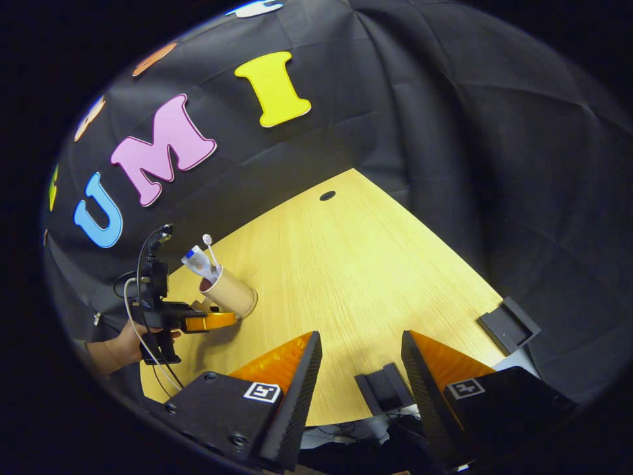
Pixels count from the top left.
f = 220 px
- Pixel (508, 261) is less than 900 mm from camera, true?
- yes
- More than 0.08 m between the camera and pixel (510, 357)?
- yes
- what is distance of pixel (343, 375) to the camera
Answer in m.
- around 0.229 m
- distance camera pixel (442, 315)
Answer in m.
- around 0.226 m
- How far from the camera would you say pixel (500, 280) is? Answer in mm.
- around 509 mm
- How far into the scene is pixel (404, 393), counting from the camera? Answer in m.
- around 0.162 m
